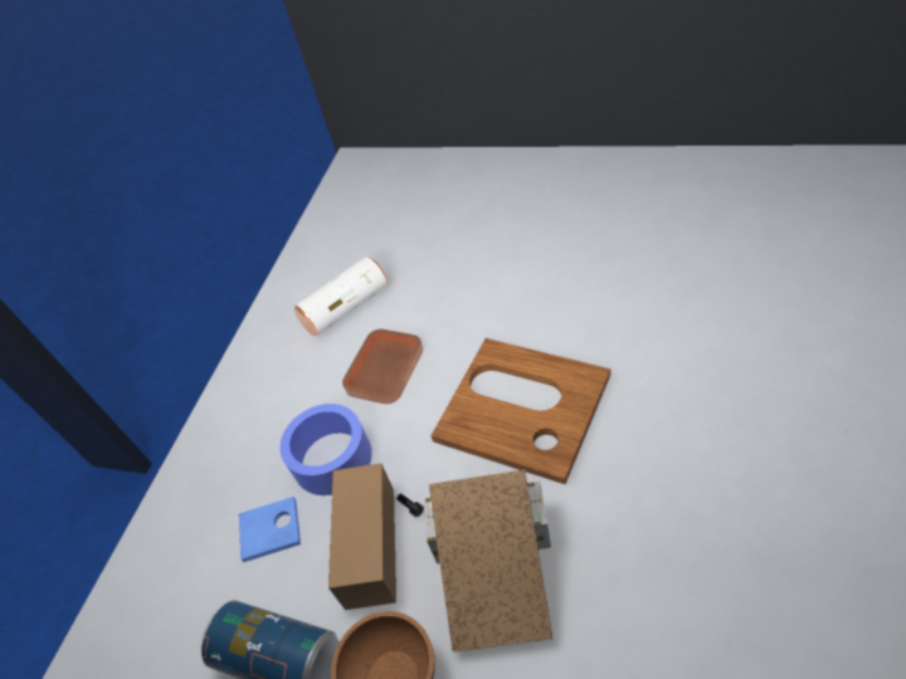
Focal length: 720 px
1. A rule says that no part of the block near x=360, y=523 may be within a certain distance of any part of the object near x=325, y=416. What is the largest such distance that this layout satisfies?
0.010 metres.
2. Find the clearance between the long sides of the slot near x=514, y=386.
0.050 metres.
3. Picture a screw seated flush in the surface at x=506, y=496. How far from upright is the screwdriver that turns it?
32 degrees.
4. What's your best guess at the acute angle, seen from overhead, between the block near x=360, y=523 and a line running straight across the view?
86 degrees.
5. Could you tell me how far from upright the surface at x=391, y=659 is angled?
89 degrees.
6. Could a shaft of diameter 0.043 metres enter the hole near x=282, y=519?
Nope.
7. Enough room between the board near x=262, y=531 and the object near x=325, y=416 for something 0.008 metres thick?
Yep.
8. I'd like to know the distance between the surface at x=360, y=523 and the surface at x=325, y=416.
0.174 metres.
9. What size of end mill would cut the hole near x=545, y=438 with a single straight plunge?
0.029 metres.
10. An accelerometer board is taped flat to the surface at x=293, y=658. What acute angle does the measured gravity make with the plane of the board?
79 degrees.
